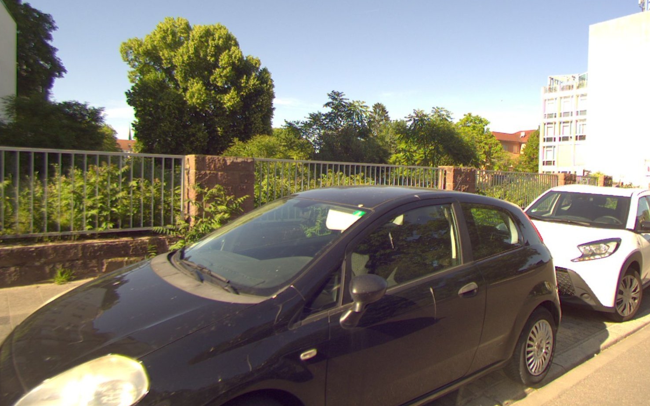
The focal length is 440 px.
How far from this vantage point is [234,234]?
10.4ft

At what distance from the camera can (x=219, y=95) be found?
161 ft

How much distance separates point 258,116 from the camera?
5097cm

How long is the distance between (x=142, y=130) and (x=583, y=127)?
60263mm

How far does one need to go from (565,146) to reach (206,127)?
172 ft

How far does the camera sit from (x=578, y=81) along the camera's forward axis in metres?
62.6

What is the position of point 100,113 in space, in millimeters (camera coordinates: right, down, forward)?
(-12554, -4869, 24965)

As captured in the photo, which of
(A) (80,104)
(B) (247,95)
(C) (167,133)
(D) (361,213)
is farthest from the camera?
(B) (247,95)

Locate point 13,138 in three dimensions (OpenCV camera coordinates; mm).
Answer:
(-14944, -3031, 21634)

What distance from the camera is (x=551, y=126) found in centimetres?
6656

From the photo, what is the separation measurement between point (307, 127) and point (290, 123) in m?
1.52

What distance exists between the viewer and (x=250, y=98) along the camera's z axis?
167 ft

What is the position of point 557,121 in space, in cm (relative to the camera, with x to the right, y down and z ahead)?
(3619, -1209, 6558)

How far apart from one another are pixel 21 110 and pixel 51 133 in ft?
6.81

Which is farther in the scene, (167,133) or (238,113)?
(238,113)

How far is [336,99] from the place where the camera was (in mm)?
25121

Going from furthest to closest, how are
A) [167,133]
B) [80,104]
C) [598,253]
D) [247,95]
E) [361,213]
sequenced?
[247,95]
[167,133]
[80,104]
[598,253]
[361,213]

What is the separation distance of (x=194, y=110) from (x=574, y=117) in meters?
54.2

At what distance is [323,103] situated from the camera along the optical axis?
25553 mm

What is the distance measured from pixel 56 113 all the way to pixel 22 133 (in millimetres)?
2400

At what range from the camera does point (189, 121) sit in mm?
49845

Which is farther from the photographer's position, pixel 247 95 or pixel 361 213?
pixel 247 95

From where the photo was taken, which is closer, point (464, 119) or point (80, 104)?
point (80, 104)
